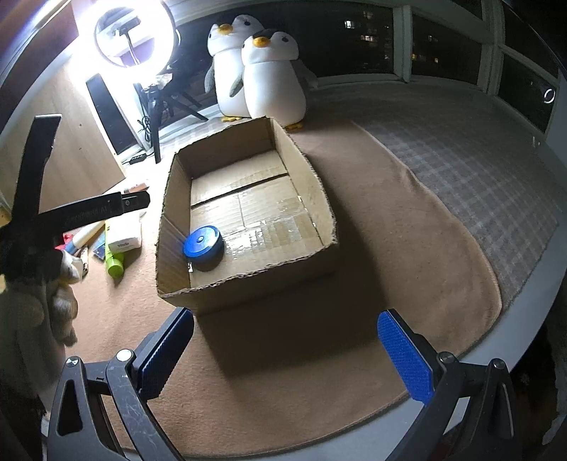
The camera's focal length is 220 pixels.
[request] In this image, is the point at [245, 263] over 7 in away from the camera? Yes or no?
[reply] yes
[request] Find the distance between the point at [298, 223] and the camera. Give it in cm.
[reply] about 25.3 cm
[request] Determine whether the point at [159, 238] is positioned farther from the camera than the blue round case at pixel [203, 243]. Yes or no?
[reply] no
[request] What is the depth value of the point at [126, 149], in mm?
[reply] about 508 mm
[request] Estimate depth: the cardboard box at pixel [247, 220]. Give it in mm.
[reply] about 273 mm
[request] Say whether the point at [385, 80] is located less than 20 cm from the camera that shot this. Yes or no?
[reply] no
